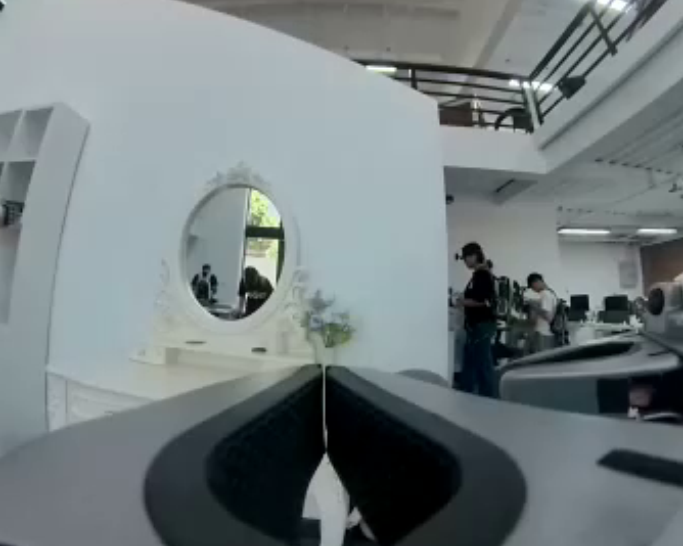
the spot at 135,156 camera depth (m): 1.26
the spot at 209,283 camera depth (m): 1.26
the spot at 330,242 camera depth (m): 1.28
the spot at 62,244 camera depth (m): 1.24
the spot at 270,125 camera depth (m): 1.29
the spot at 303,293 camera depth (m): 1.25
